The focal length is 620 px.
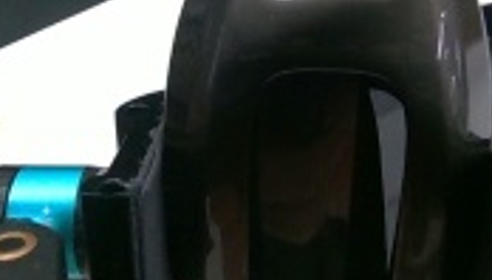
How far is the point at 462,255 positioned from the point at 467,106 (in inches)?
0.82

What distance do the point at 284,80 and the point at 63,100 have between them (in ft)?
0.946

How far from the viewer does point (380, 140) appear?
0.264 ft

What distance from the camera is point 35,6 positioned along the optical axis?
0.128 m

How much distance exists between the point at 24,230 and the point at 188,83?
0.090ft

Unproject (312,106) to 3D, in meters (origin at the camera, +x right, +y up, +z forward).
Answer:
(0.009, 0.004, 0.079)

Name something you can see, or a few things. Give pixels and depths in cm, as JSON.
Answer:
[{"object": "glossy brown holder", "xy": [315, 196], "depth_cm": 8.4}]

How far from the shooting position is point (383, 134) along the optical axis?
0.080 metres

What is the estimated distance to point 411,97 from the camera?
0.078 m

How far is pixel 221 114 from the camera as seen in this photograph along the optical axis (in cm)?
7.9

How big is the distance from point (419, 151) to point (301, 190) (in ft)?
0.054

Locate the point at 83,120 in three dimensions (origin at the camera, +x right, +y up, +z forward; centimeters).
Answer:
(-8.9, 1.1, 33.8)

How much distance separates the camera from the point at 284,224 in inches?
3.35

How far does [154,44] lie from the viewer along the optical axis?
353mm

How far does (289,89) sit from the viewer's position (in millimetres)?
79
